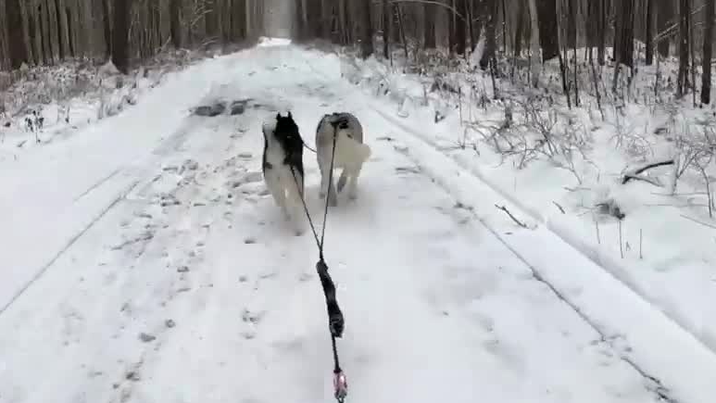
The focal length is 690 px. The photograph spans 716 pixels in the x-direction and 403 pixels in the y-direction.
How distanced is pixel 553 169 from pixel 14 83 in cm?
1479

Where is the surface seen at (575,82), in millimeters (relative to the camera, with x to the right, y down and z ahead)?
(3350, -1836, 10817)

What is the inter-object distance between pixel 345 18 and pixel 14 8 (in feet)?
39.8

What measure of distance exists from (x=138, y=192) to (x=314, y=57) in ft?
63.3

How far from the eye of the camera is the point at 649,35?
13.7m

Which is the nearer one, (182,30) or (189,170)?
(189,170)

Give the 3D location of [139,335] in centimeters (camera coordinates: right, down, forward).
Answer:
(-123, 76, 386)

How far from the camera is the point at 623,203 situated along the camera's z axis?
557cm

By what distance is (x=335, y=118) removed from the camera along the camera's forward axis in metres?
6.29

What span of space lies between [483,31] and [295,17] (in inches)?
1626

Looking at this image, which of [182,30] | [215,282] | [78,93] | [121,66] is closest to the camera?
[215,282]

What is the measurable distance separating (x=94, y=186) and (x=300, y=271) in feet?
10.5

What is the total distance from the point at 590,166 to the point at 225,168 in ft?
12.9

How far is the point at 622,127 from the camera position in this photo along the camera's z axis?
8.18 m

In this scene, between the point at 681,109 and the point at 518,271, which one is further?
the point at 681,109

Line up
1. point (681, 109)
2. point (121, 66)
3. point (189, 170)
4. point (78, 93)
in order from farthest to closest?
point (121, 66), point (78, 93), point (681, 109), point (189, 170)

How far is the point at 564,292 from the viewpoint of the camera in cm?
431

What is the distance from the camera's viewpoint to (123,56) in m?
19.8

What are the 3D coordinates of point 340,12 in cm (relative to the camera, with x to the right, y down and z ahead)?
(-82, -857, 3112)

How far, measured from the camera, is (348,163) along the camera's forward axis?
6.27m

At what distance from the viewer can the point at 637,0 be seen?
2821 centimetres

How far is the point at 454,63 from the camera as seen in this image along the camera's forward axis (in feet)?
54.2

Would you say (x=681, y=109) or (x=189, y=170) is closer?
(x=189, y=170)
